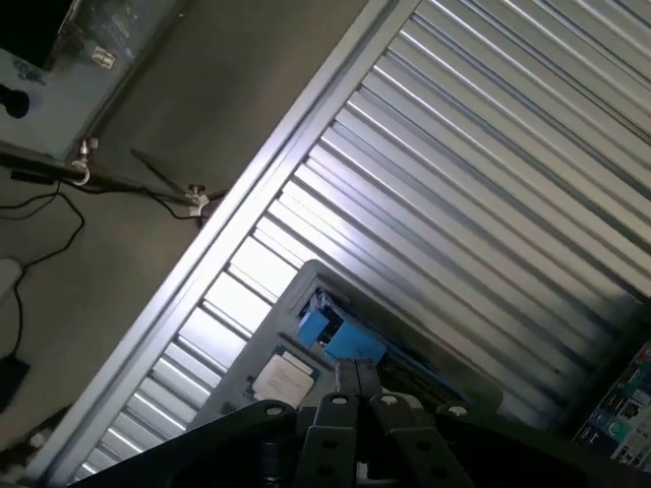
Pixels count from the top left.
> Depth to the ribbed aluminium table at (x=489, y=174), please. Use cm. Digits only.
35.8
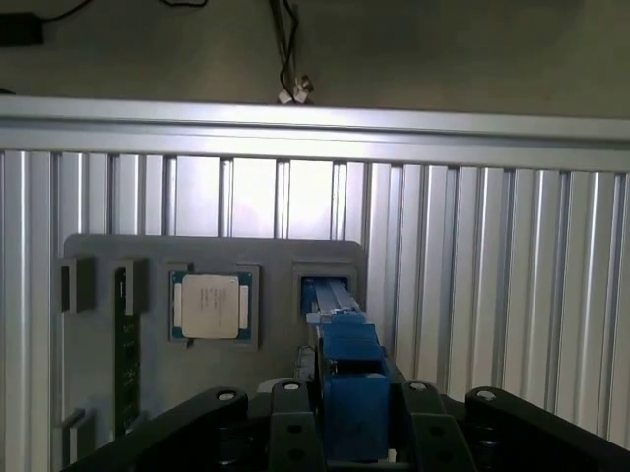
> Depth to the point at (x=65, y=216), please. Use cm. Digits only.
26.9
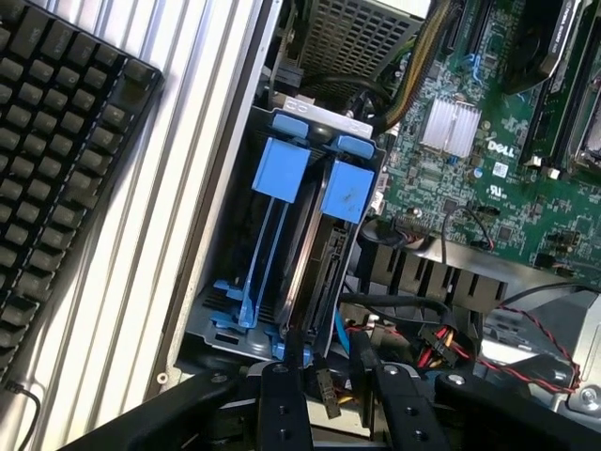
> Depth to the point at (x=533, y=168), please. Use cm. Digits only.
33.2
